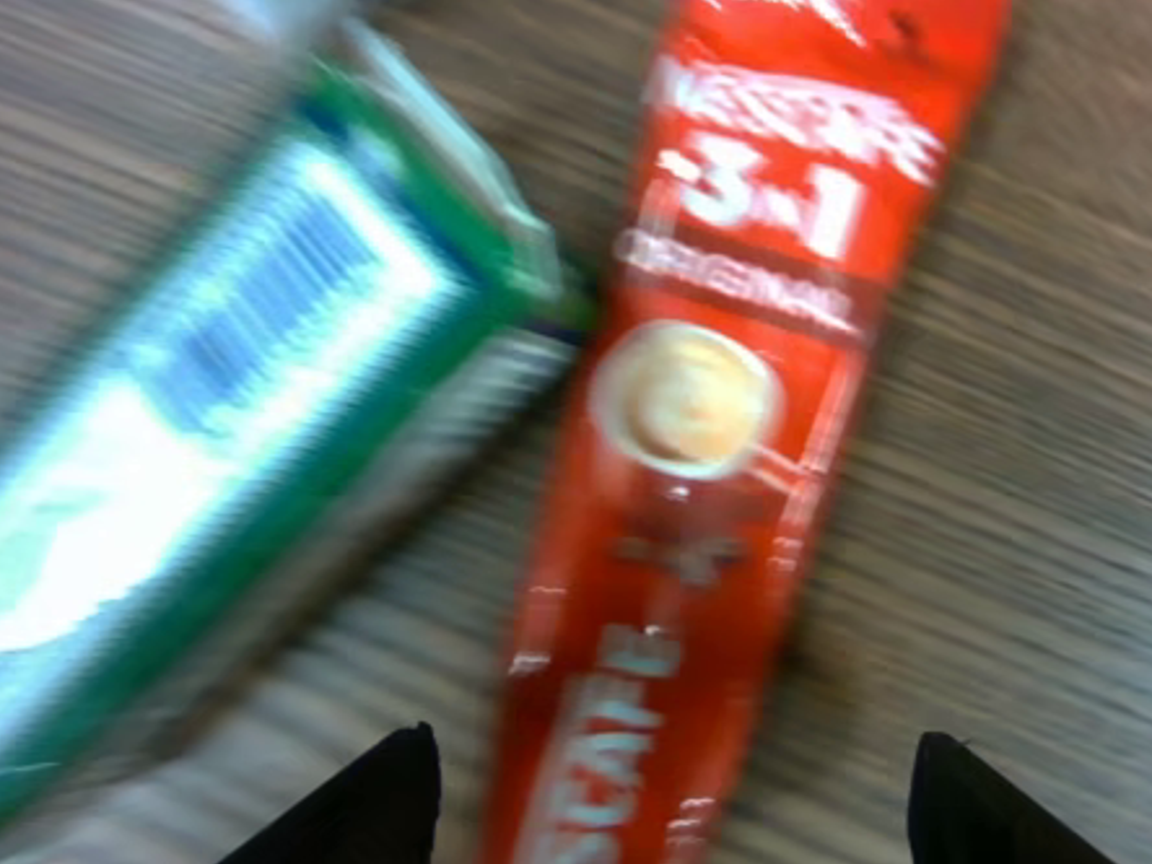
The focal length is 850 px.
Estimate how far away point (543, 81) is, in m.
0.10
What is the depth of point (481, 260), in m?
0.07
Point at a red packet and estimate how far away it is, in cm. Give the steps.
Pixel: (816, 89)
Edges: (572, 411), (824, 494)
Span in the image = √((824 − 572)² + (494 − 411)²) = 265 px
Physical span ≈ 2.9 cm
Depth = focal length × physical span ÷ span in the image = 850 × 2.9 ÷ 265 = 9.3 cm
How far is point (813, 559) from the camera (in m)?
0.10
